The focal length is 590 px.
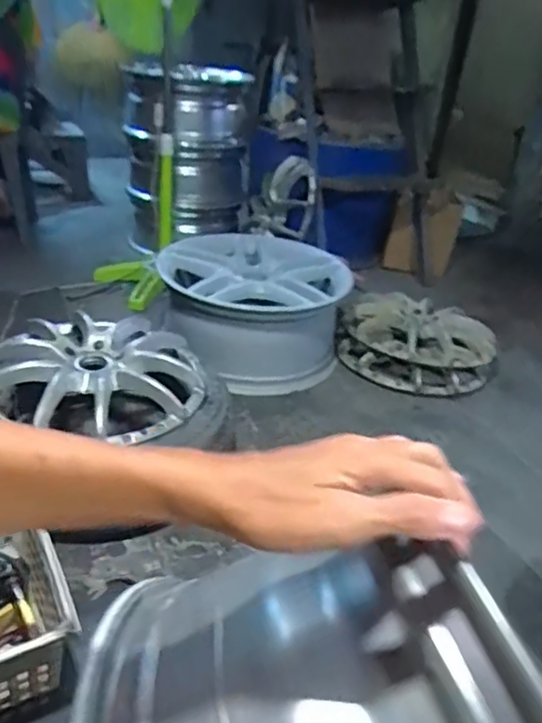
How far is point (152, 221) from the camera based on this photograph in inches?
87.61

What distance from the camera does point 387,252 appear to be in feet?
7.644

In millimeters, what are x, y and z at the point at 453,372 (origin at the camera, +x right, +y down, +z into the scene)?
(498, 29, 1631)

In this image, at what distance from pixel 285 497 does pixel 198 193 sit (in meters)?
2.258

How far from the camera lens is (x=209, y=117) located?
2143 millimetres

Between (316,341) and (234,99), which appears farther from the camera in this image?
(234,99)

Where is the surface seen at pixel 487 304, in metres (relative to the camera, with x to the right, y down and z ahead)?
(0.804, -0.212, 2.235)

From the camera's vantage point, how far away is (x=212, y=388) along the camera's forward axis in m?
1.250

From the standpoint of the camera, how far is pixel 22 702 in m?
0.777

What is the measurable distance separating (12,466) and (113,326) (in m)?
1.027

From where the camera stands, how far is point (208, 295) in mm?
1466

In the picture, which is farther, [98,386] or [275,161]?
[275,161]

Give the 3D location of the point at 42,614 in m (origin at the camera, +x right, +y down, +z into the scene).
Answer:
(-0.337, 0.372, 0.860)

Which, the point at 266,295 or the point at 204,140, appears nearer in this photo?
the point at 266,295

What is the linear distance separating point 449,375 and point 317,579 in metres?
1.336

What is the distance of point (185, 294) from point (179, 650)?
3.683 feet

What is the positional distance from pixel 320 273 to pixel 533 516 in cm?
84.3

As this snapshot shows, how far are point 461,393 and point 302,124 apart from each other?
1.213 m

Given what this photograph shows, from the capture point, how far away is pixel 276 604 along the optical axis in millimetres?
379

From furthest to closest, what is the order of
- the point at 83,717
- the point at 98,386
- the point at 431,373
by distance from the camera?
the point at 431,373
the point at 98,386
the point at 83,717

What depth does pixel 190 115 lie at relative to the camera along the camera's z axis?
2.080 meters

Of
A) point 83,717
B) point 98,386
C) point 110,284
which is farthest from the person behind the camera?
point 110,284

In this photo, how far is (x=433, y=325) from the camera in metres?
1.696
